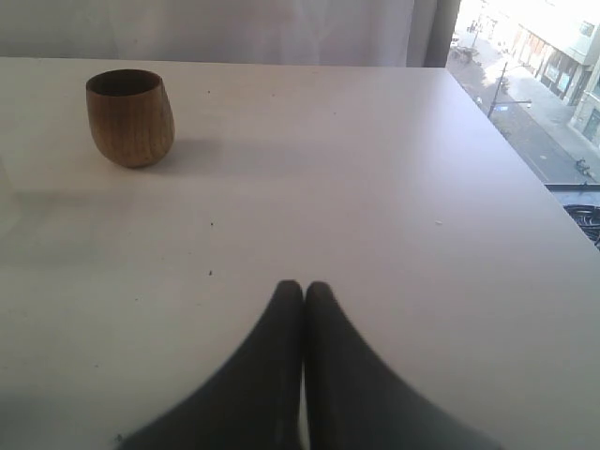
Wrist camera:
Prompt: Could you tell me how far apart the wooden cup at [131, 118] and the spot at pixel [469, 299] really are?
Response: 12.7 in.

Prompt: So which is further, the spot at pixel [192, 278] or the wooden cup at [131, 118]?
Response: The wooden cup at [131, 118].

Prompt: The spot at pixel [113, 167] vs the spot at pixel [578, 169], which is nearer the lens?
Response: The spot at pixel [113, 167].

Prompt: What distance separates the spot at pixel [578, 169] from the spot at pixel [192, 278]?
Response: 75.2 in.

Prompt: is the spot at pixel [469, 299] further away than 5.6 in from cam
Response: Yes.

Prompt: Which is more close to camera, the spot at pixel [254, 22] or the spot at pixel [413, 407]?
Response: The spot at pixel [413, 407].

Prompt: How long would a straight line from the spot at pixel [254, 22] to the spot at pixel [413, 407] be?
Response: 28.5 in.

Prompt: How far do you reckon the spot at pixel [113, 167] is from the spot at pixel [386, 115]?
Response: 13.0 in.

